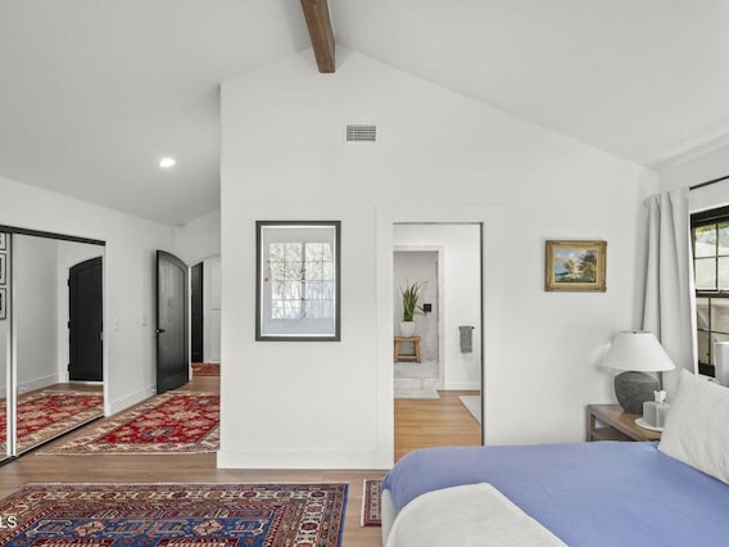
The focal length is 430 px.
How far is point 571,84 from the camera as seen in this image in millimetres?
2860

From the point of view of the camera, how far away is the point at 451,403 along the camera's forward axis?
203 inches

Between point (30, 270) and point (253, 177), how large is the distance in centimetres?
214

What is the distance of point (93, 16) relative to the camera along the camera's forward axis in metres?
2.47

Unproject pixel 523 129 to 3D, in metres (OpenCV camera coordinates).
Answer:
(1.29, -1.17, 3.48)

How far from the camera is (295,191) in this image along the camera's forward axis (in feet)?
11.4

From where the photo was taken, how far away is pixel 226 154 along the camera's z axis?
3.46 m

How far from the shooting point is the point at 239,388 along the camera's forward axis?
3.43 metres

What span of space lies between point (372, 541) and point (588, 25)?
3.09 metres

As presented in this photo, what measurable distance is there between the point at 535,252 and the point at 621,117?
3.66 feet

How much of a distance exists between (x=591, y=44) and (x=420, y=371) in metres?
4.75

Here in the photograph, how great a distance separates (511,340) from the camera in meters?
3.47

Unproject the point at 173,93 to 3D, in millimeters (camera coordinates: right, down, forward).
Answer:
(-1473, -1396, 3376)

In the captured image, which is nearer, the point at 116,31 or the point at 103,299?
the point at 116,31

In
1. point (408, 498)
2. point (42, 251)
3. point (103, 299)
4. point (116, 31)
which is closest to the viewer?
point (408, 498)

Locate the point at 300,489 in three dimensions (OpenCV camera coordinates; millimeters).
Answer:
(-443, 1518, 3042)

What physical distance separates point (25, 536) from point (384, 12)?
3822 mm

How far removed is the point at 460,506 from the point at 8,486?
3.38 m

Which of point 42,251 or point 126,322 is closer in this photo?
point 42,251

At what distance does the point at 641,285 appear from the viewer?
3.44 metres

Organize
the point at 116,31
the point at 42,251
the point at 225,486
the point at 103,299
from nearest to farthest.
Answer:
the point at 116,31 → the point at 225,486 → the point at 42,251 → the point at 103,299

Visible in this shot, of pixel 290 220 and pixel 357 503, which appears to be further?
pixel 290 220

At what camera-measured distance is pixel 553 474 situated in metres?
1.88
